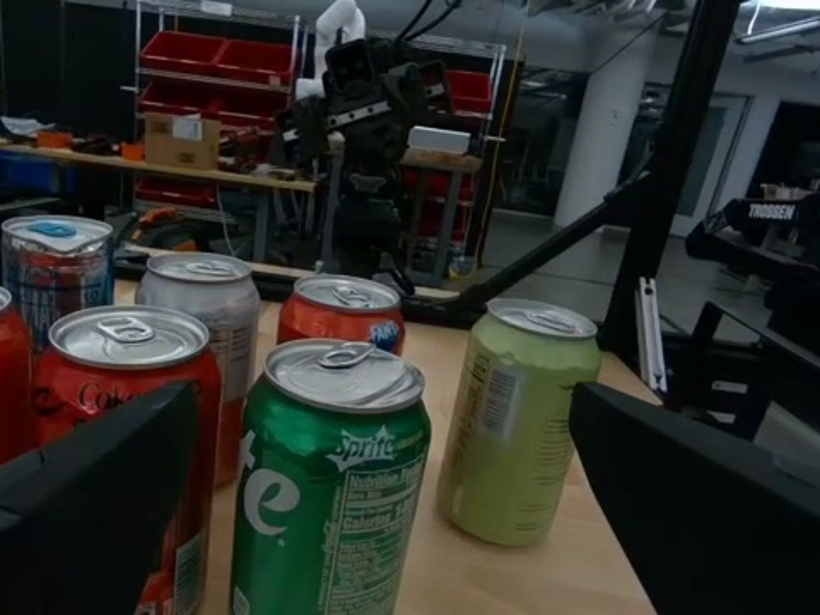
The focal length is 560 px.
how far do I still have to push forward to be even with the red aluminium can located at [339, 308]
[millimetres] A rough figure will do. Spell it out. One hundred fifty-five millimetres
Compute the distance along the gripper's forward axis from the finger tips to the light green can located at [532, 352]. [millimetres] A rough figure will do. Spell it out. One hundred fifty-five millimetres
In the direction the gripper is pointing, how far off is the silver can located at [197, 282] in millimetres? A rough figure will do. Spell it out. One hundred sixty-seven millimetres
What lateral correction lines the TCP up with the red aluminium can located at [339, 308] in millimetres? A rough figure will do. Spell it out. Left: twelve millimetres
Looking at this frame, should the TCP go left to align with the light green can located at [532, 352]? Nope
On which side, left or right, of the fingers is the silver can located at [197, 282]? Left
